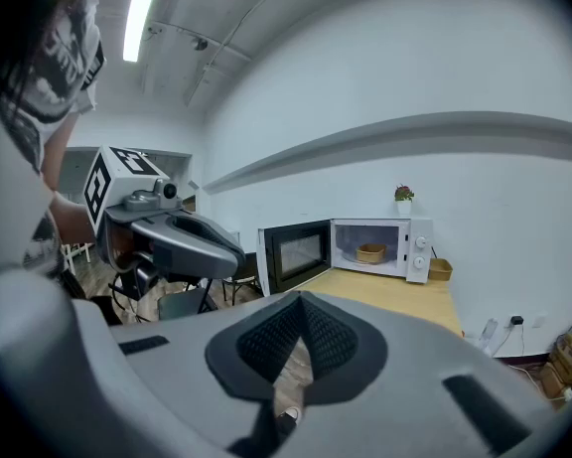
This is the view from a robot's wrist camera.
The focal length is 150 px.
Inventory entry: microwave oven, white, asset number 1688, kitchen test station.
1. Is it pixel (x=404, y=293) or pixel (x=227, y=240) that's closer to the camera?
pixel (x=227, y=240)
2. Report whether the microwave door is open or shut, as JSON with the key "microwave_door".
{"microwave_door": "open"}
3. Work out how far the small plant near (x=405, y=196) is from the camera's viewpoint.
60.7 centimetres
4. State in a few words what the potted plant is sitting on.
On top of the microwave
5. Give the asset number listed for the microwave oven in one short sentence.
The microwave oven's asset number is 1688.
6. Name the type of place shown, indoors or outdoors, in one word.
Indoors
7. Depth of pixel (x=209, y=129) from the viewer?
237.5 centimetres
